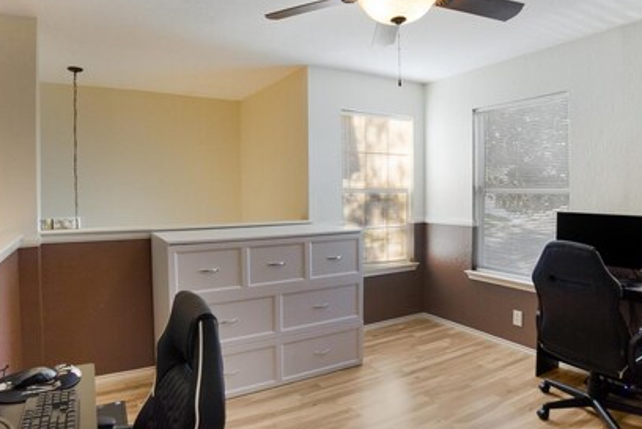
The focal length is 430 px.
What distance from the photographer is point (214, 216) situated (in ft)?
16.3

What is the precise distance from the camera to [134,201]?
4.54 metres

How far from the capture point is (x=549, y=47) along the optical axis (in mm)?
3247

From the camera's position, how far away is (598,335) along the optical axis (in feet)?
7.64

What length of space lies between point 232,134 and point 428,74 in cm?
236

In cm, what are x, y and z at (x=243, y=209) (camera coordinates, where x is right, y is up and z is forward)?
(-93, 7, 505)

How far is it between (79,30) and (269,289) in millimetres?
2178

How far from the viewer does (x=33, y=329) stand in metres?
2.75

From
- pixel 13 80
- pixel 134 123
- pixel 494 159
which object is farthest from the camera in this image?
pixel 134 123

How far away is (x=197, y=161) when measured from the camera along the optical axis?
4.85 metres

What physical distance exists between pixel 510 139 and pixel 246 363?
278cm

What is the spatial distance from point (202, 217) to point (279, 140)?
1418 mm

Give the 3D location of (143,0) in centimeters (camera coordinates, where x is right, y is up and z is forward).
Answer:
(-101, 122, 233)

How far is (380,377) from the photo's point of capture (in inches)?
123

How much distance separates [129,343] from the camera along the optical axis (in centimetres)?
311

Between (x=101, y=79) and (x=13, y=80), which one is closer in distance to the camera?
(x=13, y=80)

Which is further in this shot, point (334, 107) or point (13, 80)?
point (334, 107)

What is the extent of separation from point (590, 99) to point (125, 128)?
13.9 ft

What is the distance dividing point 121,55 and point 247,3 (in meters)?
1.48

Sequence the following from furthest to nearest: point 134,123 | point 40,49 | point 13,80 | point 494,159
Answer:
point 134,123, point 494,159, point 40,49, point 13,80

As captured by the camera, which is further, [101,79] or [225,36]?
[101,79]

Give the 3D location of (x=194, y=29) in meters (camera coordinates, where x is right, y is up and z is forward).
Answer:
(-0.85, 1.25, 2.77)

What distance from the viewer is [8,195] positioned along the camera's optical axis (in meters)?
2.60
